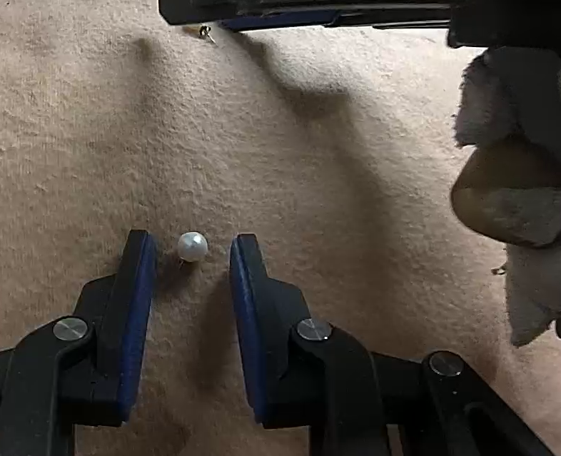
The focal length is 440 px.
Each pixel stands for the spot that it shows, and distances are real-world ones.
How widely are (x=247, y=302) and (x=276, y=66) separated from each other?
0.11 m

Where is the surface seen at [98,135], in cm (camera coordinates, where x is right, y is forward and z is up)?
(-5.7, 12.7, 2.8)

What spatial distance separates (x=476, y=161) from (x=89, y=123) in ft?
0.38

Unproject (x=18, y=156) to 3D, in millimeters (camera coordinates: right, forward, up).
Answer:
(-77, 113, 19)

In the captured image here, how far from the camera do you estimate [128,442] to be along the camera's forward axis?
102mm

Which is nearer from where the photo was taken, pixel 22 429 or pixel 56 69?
pixel 22 429

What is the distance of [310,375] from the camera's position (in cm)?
7.9

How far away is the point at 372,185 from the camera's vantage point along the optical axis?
168 mm

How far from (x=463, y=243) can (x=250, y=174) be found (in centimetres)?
9.8

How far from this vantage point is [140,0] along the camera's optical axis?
156mm

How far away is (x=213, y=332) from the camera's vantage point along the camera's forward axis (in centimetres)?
12.3

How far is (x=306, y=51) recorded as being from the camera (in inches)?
7.19

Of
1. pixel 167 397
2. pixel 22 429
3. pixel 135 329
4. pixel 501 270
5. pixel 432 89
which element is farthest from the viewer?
pixel 432 89

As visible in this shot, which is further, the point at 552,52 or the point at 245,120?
the point at 245,120

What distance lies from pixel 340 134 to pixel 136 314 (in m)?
0.11

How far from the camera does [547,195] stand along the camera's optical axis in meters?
0.09

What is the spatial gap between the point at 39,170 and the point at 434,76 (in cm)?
19.7

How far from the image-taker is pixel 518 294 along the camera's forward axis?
111 millimetres

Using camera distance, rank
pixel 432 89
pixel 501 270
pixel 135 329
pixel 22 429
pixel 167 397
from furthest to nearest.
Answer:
pixel 432 89 → pixel 501 270 → pixel 167 397 → pixel 135 329 → pixel 22 429

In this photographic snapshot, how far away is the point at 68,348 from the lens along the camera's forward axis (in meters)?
0.07

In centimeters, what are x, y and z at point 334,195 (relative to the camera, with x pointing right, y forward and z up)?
(1.9, 15.8, 1.1)

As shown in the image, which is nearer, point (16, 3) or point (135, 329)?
point (135, 329)

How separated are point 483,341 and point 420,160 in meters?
0.08
